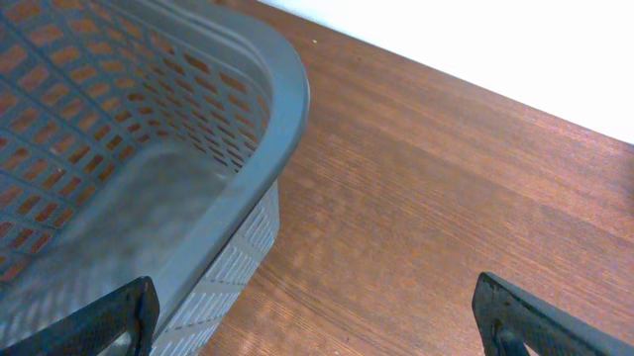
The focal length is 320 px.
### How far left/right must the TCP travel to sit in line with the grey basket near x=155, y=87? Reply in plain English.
Seen from the wrist camera, the grey basket near x=155, y=87 is offset from the fingertips by 0.176m to the left.

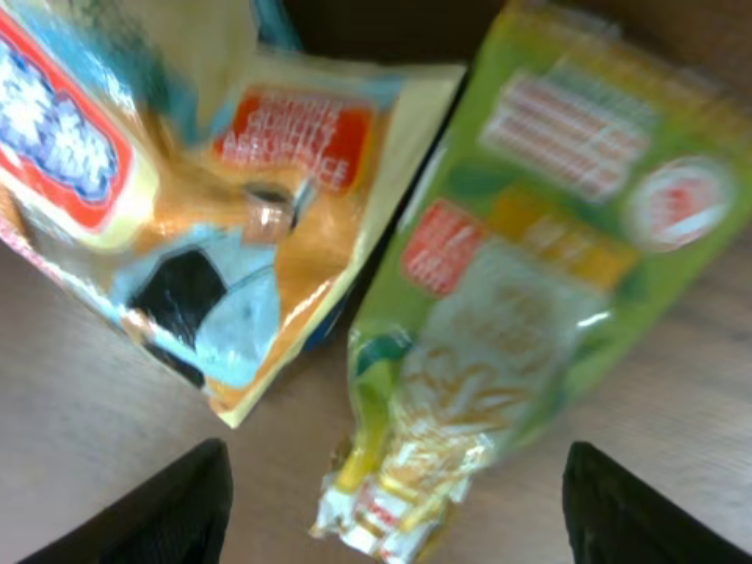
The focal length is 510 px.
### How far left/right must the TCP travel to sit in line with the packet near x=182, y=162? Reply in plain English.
Seen from the wrist camera, the packet near x=182, y=162 is offset from the fingertips by 0.049m to the left.

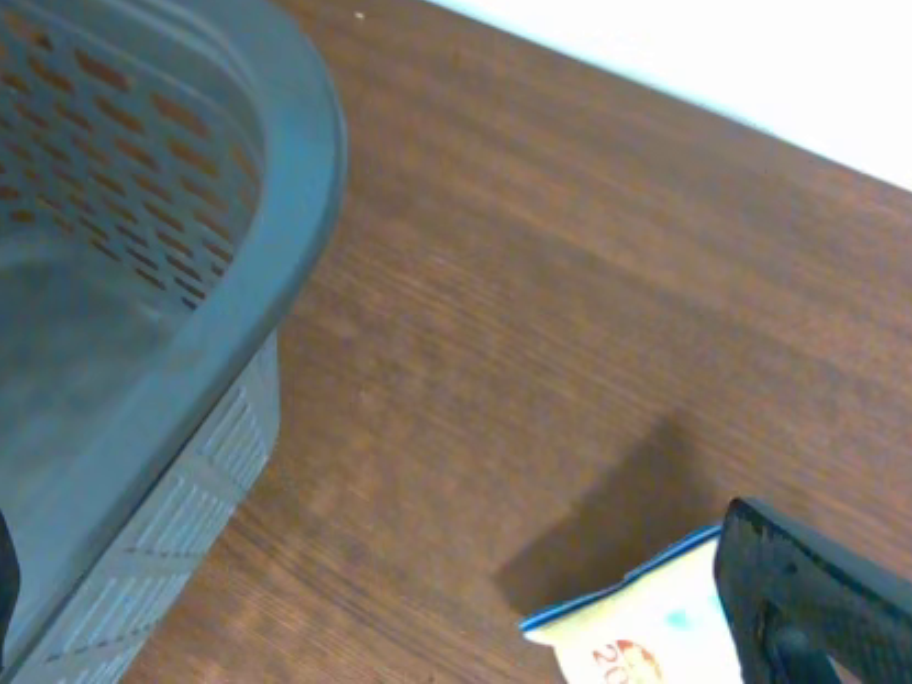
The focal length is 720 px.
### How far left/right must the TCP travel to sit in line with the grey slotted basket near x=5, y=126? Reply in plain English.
Seen from the wrist camera, the grey slotted basket near x=5, y=126 is offset from the fingertips by 0.186m to the left.

